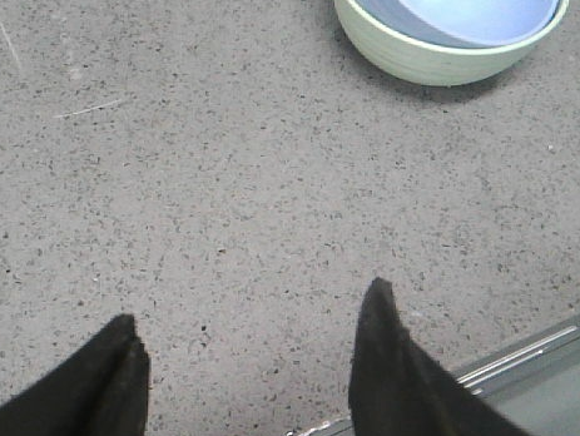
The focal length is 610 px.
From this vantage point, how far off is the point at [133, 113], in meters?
0.348 meters

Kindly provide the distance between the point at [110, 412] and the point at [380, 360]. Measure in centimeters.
4.7 centimeters

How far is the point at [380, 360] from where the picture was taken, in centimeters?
11.1 centimeters

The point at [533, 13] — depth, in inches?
13.7 inches

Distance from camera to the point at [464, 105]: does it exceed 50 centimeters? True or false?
false

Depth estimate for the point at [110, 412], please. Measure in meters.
0.092 meters

